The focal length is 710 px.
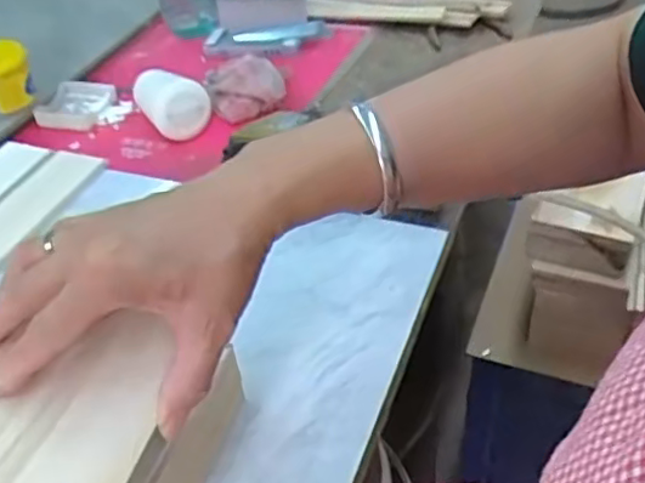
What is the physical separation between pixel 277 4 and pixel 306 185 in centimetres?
67.4

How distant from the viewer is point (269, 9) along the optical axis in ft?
3.117

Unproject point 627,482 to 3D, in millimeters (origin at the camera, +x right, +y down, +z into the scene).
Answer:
(79, 62, 186)

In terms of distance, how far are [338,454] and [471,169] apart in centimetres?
19.9

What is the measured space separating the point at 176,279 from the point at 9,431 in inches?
4.38

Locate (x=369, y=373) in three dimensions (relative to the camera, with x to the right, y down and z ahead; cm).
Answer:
(3.3, 9.1, 49.2)

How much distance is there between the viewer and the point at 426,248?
0.584m

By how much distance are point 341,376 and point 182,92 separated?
394mm

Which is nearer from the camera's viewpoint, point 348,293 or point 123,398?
point 123,398

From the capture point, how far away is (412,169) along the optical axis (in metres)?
0.362

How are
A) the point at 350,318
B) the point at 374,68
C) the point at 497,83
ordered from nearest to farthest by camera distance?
the point at 497,83, the point at 350,318, the point at 374,68

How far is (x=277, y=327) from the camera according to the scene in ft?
1.735

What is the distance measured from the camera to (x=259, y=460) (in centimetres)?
44.7

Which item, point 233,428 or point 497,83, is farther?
point 233,428

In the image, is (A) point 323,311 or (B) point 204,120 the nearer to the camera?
(A) point 323,311

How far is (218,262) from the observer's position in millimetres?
335

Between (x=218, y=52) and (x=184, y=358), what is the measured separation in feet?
2.101

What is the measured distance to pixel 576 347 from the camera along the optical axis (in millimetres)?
800

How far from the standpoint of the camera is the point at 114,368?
0.357m

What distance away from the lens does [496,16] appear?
913 mm

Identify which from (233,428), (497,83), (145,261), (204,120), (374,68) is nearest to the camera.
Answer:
(145,261)

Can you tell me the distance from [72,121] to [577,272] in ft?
1.931

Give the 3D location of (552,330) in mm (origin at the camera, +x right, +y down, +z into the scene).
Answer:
(261, 101, 814)
